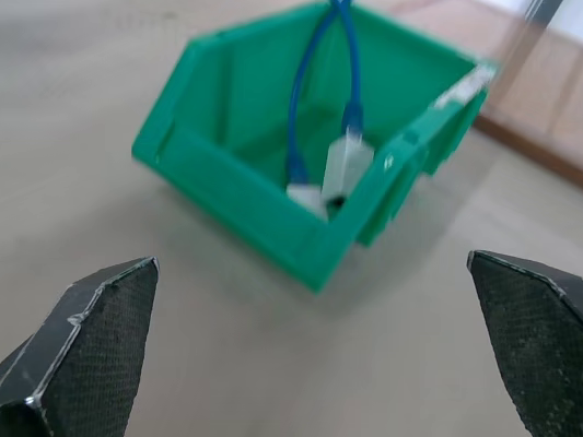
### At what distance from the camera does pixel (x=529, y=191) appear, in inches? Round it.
13in

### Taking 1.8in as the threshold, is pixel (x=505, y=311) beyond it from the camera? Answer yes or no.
Yes

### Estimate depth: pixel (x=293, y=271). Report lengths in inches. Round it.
7in

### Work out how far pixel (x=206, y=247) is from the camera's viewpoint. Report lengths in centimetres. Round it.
22cm

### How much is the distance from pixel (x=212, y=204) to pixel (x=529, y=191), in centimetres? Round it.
25cm

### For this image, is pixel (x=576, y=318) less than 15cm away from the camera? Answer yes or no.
Yes

